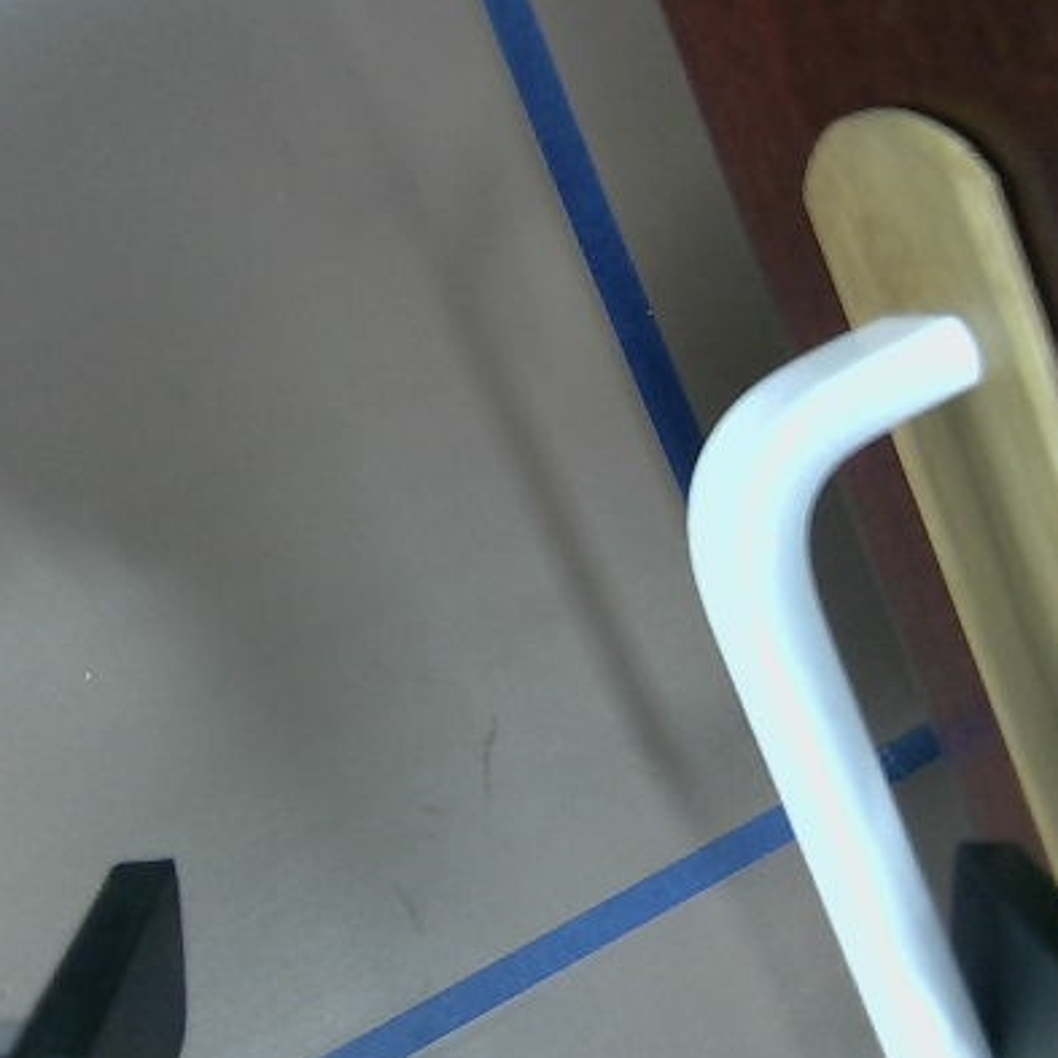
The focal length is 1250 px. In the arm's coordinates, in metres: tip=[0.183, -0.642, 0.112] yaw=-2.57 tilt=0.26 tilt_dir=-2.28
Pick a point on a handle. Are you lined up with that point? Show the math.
Handle: pixel (776, 448)
Going straight down, the gripper lands at: (389, 679)
Offset right in the image: about 0.008 m
Offset up in the image: about 0.058 m
Image right, in the arm's axes = (cos(yaw), sin(yaw)) = (cos(-2.57), sin(-2.57)) = (-0.841, -0.541)
Image up, in the arm's axes = (-sin(yaw), cos(yaw)) = (0.541, -0.841)
Move = offset right * image right + offset up * image up = 0.008 * (-0.841, -0.541) + 0.058 * (0.541, -0.841) = (0.025, -0.053) m
Goal = tip + move = (0.183, -0.642) + (0.025, -0.053) = (0.208, -0.695) m
Length of the move = sqrt(0.025^2 + (-0.053)^2) = 0.059 m
Lined up (within 0.02 m)? 0.059 >= 0.02, so no
